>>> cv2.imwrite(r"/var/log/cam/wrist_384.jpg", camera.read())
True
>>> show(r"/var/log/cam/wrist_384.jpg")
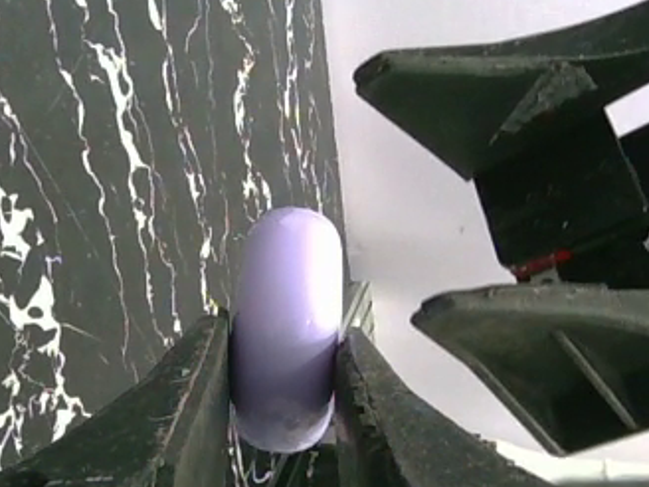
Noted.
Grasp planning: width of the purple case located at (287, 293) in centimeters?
roughly 2.0cm
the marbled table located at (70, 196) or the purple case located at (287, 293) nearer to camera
the purple case
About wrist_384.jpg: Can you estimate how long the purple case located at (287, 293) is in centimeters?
roughly 4.7cm
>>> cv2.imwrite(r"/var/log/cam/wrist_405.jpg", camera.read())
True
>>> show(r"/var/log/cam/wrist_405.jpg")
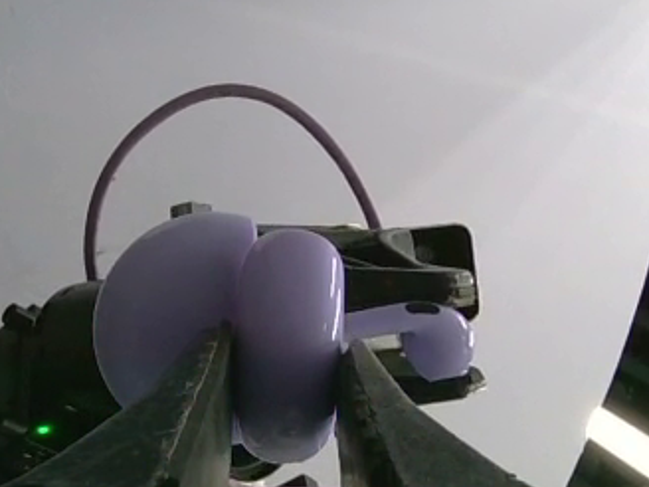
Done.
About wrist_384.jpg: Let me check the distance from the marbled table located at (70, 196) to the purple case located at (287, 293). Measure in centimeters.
roughly 20.8cm
